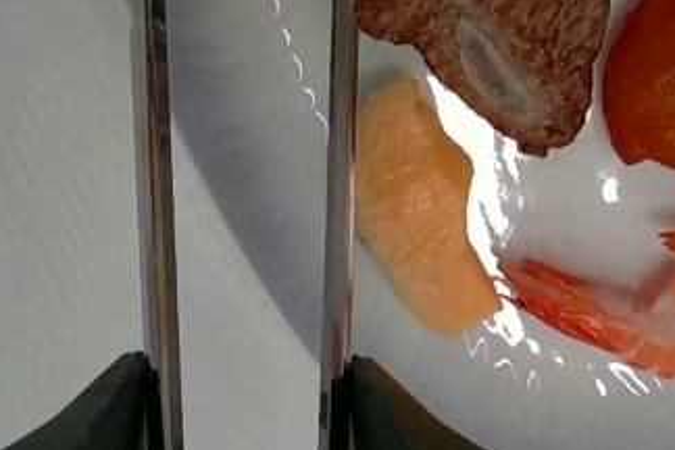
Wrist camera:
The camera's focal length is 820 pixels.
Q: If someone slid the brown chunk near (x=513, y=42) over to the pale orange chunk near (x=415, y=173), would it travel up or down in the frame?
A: down
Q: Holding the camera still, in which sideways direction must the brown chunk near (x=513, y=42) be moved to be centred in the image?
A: left
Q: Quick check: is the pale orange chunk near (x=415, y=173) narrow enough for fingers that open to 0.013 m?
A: No.
